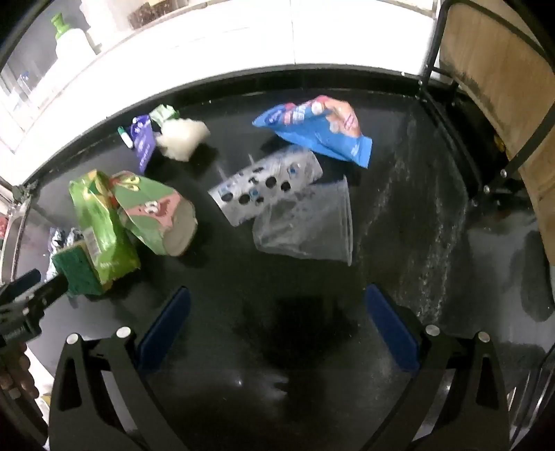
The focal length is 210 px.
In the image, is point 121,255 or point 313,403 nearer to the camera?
point 313,403

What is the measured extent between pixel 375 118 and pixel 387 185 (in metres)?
0.112

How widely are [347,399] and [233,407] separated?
9.8cm

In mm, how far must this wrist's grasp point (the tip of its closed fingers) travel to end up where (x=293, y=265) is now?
52

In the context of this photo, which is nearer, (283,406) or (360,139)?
(283,406)

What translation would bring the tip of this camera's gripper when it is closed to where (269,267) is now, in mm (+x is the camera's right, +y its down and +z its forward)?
(-8, -3, 51)

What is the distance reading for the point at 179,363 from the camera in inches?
6.02

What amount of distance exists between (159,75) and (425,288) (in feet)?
1.523

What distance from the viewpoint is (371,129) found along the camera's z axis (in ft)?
0.756

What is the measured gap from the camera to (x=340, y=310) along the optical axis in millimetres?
161

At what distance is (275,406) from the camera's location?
13.3cm

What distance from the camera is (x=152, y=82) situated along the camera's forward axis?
0.251 m

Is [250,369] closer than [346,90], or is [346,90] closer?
[250,369]

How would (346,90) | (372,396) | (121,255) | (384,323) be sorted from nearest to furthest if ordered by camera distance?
(384,323)
(372,396)
(121,255)
(346,90)

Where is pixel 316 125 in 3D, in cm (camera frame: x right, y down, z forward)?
(3.9, -10.5, 19.8)

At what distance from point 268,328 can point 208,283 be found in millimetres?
66

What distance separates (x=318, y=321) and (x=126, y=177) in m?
0.245

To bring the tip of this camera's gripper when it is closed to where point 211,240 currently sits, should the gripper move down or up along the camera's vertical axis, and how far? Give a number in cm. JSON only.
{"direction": "up", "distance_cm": 2.4}

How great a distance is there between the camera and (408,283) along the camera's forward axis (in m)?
0.160

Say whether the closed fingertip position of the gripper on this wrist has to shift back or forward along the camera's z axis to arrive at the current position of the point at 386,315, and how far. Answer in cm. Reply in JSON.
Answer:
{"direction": "back", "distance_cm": 4.4}

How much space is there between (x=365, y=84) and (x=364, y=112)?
0.069 m

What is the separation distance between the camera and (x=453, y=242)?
16.7cm

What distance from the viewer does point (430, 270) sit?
0.161 meters

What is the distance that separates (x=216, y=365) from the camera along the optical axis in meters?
0.151

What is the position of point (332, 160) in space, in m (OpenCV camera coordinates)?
(0.059, -0.073, 0.216)

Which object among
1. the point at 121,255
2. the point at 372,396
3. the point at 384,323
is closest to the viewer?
the point at 384,323

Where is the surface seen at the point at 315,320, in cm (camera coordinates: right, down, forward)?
(3.1, 7.5, 16.0)
